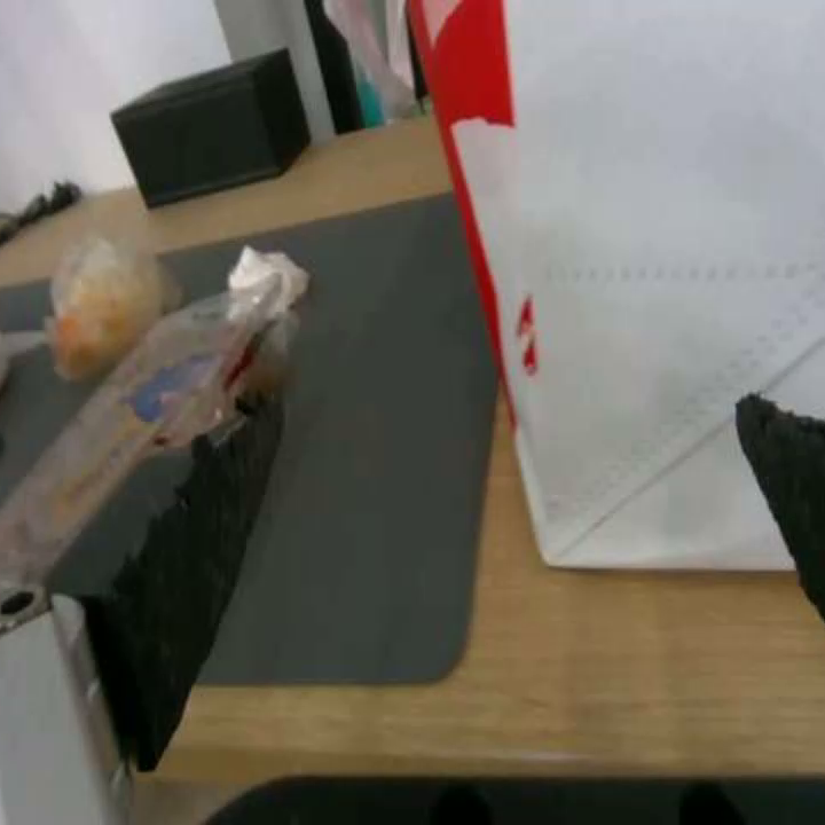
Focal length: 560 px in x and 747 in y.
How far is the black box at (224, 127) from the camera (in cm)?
68.9
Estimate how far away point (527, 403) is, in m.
0.209
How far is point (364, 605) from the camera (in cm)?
24.9
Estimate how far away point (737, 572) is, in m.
0.212
